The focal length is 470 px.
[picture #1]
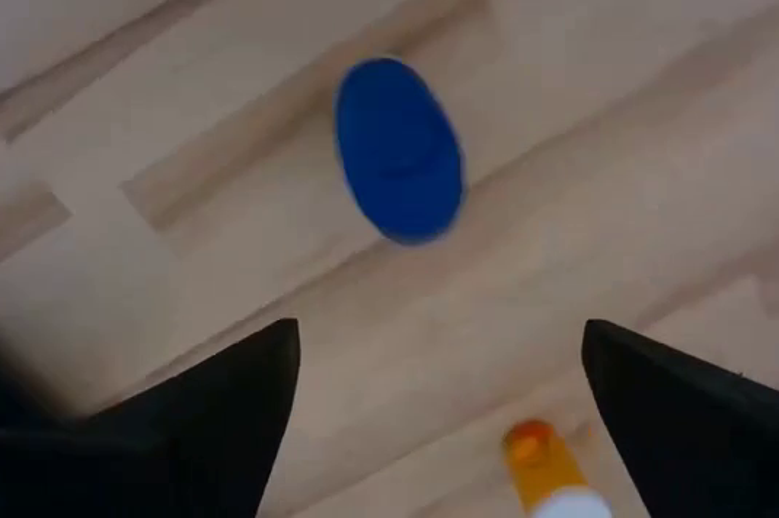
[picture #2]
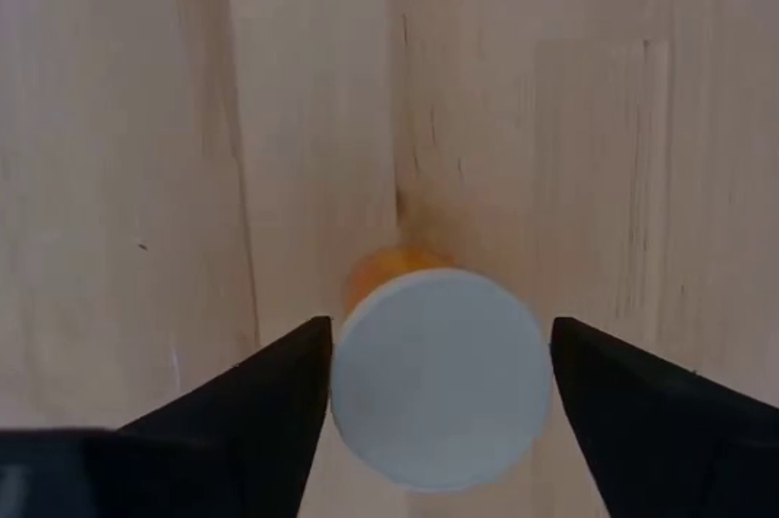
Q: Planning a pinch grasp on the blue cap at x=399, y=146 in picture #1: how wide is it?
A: The real width of the blue cap at x=399, y=146 in picture #1 is roughly 3.9 cm.
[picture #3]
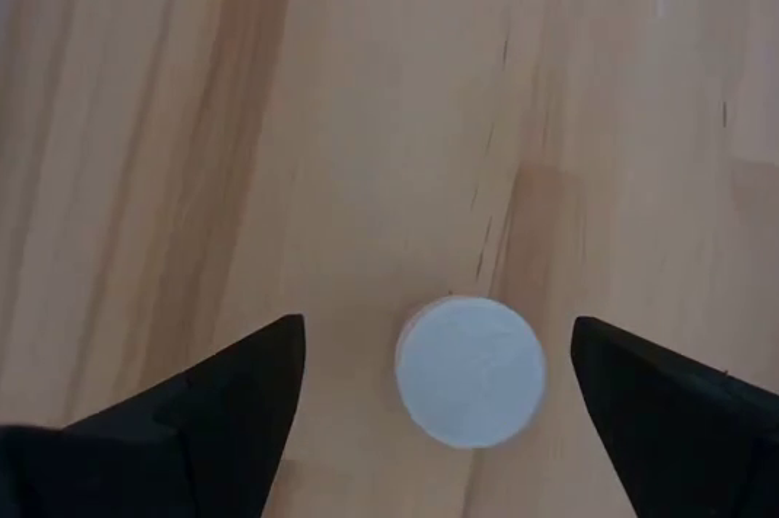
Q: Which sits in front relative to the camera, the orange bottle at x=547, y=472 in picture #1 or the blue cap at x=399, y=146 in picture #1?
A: Comparing how far the orange bottle at x=547, y=472 in picture #1 and the blue cap at x=399, y=146 in picture #1 are from the camera, the nearer is the blue cap.
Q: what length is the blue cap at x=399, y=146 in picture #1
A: The estimate for the length of the blue cap at x=399, y=146 in picture #1 is 6.6 cm.
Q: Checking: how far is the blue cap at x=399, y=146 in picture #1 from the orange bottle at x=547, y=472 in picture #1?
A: Measured point to point, the blue cap at x=399, y=146 in picture #1 and the orange bottle at x=547, y=472 in picture #1 are 21.8 cm apart.
